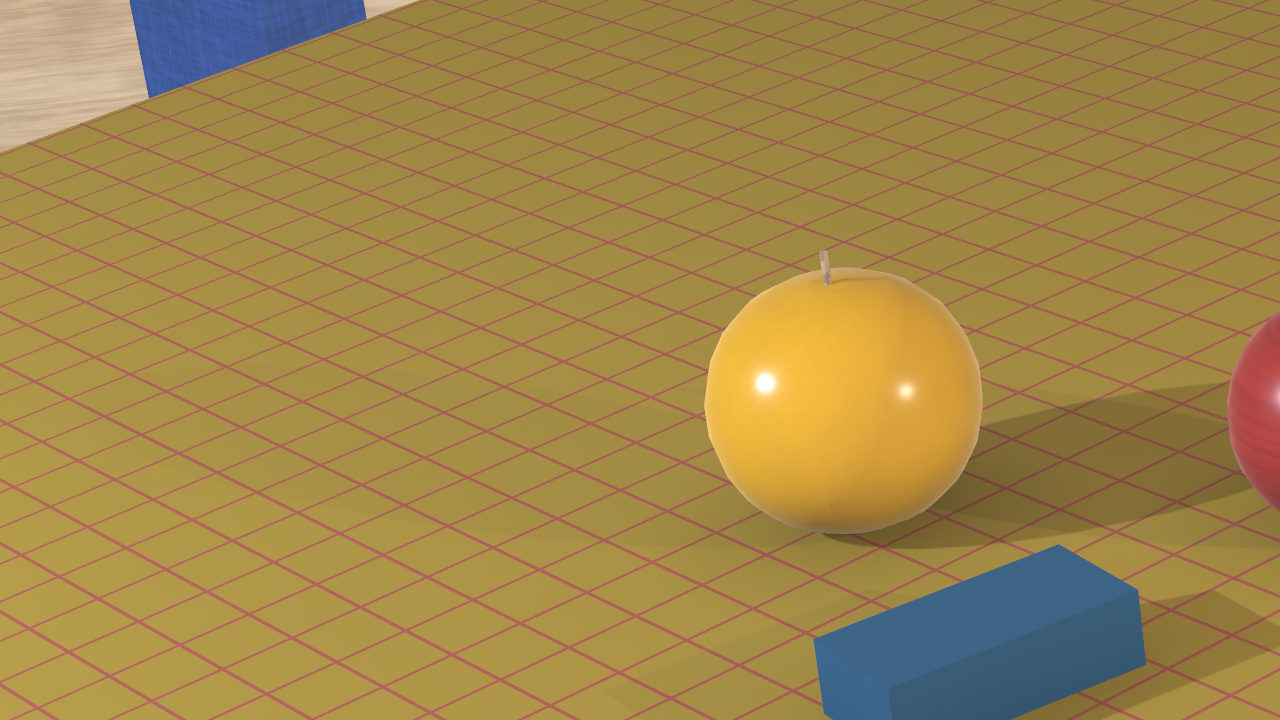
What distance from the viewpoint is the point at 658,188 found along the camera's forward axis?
1.576 m

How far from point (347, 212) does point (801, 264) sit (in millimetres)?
203

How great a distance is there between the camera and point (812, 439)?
124.0cm

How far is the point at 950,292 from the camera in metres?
1.444

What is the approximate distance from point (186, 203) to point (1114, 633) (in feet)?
1.879

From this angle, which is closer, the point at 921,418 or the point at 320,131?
the point at 921,418

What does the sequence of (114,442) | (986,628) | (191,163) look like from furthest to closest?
(191,163)
(114,442)
(986,628)

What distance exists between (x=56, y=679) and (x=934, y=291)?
0.350 m

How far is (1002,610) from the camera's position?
1.170 metres

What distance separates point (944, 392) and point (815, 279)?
0.054 metres

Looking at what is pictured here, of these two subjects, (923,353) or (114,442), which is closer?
(923,353)

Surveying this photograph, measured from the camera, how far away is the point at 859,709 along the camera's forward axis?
3.800ft

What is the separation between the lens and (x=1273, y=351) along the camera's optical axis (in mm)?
1212

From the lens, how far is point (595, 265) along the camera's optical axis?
59.60 inches

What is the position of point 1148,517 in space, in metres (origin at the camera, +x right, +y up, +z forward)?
(0.152, -0.047, 1.264)

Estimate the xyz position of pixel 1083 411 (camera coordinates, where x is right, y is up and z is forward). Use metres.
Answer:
(0.141, -0.016, 1.340)

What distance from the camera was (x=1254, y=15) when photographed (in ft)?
5.436
